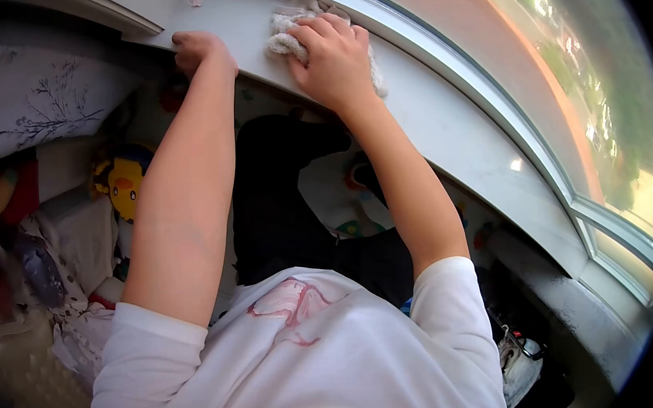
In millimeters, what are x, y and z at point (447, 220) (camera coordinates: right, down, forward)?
(152, 21, 279)

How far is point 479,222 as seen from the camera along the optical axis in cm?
115.0

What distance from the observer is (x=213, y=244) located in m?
0.18

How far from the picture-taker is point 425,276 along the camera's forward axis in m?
0.27

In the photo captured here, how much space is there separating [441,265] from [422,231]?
0.05m

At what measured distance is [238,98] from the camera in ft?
2.65

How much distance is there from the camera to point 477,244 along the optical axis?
1.17 meters

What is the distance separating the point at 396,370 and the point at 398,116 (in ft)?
1.08

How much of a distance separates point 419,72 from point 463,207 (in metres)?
1.03

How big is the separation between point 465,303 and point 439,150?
9.78 inches

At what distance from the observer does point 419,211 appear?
28.5 cm

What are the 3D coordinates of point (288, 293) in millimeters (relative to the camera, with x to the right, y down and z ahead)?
(-48, 119, 304)

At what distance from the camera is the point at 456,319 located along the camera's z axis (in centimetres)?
21.4

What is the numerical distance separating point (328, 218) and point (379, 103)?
0.82 metres

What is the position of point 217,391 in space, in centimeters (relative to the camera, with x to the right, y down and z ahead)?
(-8.5, 15.8, 14.3)

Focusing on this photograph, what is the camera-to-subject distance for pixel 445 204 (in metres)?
0.28

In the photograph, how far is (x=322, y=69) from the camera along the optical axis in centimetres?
24.1
